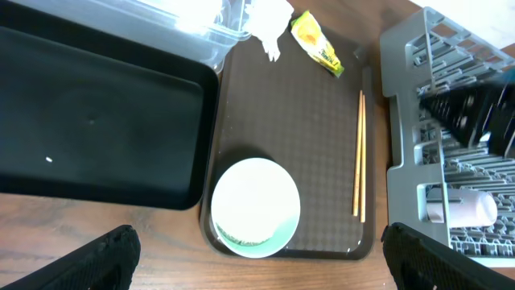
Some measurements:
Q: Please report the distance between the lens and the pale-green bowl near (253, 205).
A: approx. 35.5 centimetres
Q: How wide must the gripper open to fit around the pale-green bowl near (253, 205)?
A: approx. 11.5 centimetres
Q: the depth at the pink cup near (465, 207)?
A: approx. 43.9 centimetres
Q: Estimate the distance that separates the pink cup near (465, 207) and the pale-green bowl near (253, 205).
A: approx. 36.7 centimetres
